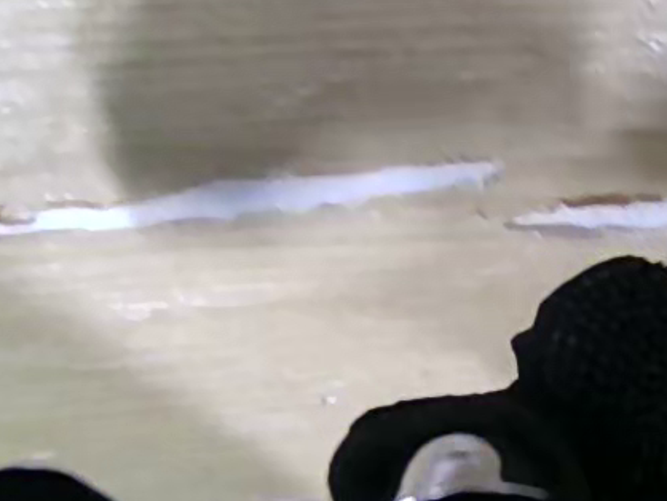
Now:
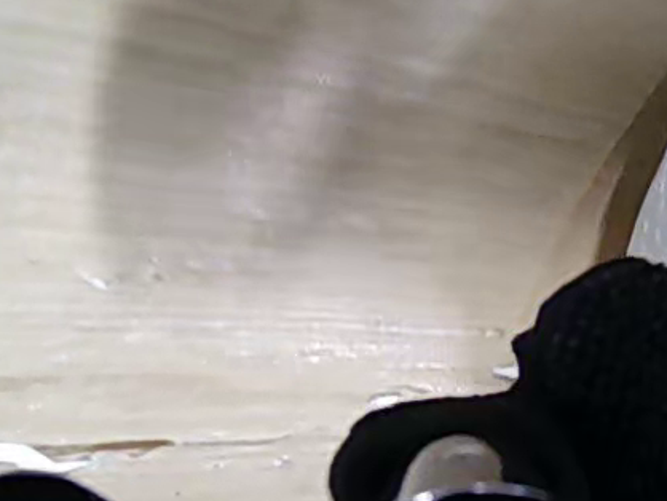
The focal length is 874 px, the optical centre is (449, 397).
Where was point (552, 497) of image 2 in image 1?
on the gripper
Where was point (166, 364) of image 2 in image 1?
out of view
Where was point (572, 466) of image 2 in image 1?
on the gripper
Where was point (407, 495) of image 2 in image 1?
on the gripper
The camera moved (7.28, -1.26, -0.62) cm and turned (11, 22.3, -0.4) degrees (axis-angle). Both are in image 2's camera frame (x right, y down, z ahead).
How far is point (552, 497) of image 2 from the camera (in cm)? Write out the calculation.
In image 1: it moves with the camera, so can't triangulate
Depth by eye ≈ 6.9 cm
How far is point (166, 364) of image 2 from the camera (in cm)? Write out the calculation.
In image 1: out of view, so can't triangulate
Depth by eye ≈ 16.1 cm
